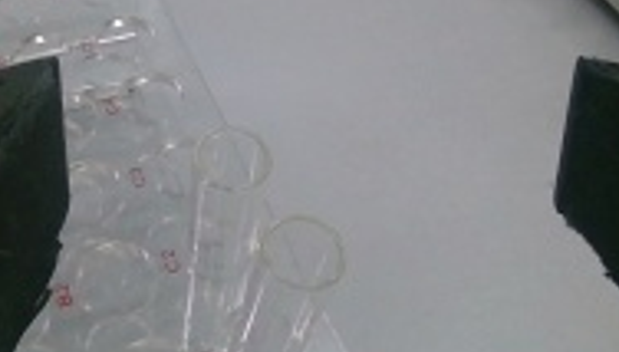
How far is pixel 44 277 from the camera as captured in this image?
0.09 metres

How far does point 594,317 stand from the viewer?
0.833 ft

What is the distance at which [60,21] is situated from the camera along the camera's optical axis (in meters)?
0.20

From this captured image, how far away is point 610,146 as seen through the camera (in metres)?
0.09

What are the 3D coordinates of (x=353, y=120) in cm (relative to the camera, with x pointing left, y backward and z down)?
(-1.7, -28.8, -2.3)

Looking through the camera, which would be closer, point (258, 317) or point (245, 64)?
point (258, 317)

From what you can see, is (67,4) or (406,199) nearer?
(67,4)

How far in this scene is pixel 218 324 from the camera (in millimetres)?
155

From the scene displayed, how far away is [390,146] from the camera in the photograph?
0.926 feet

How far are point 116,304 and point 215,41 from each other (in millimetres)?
171

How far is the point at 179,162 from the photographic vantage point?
179mm

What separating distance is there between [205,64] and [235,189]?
0.13 metres

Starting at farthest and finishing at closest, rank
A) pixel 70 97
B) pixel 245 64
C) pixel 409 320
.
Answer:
pixel 245 64 → pixel 409 320 → pixel 70 97

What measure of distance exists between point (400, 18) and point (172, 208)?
0.633 ft

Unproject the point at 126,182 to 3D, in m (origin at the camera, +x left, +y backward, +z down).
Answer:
(0.045, -0.172, 0.002)

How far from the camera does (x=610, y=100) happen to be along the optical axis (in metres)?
0.09

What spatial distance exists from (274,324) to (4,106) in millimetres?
91

